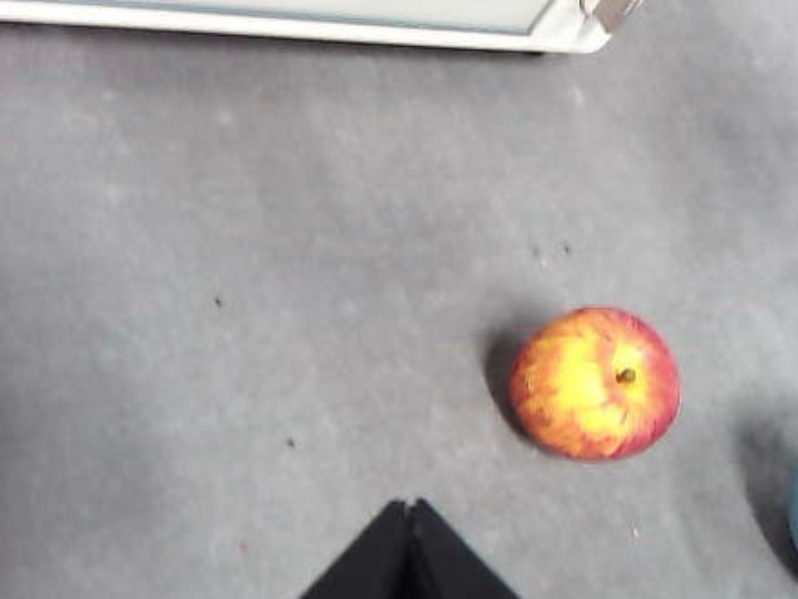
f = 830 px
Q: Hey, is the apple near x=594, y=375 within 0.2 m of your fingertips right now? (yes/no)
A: no
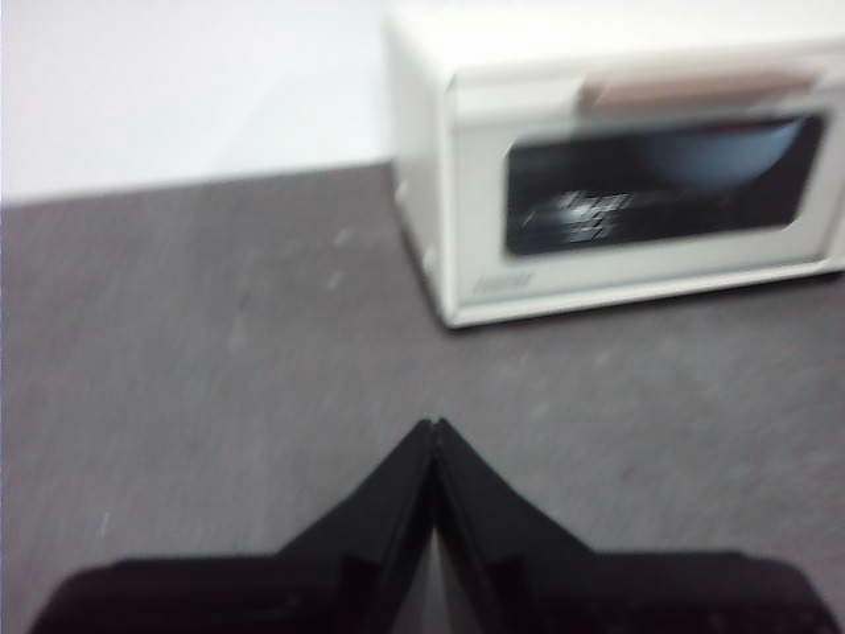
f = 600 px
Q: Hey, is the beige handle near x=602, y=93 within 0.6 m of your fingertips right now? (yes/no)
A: yes
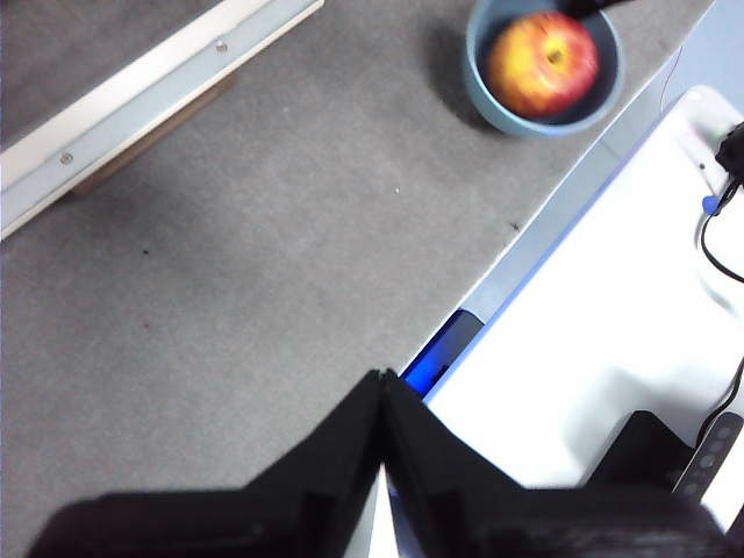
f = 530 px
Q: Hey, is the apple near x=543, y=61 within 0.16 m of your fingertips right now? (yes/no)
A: no
